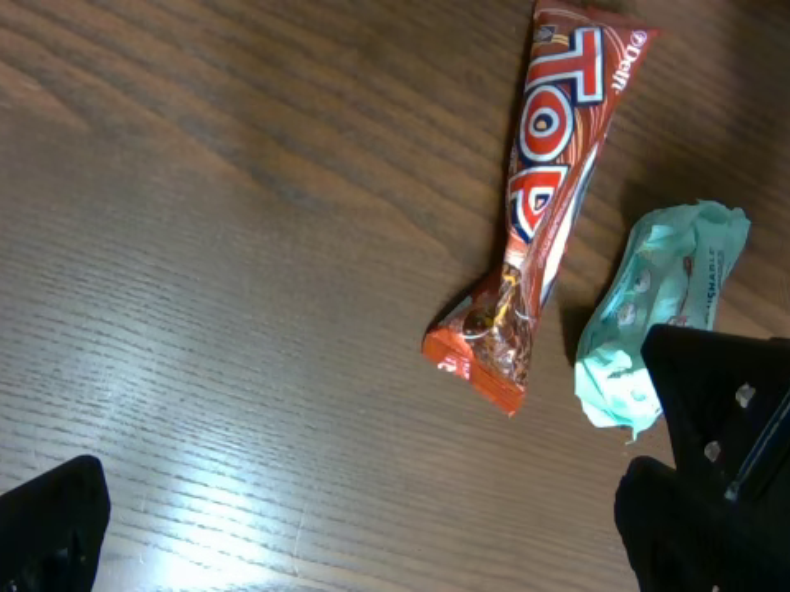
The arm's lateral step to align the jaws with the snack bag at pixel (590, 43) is 93 millimetres to the right.
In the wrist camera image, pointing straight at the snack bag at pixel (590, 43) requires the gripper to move up.
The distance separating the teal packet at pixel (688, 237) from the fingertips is 215 millimetres.
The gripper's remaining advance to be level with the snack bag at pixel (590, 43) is 167 millimetres.
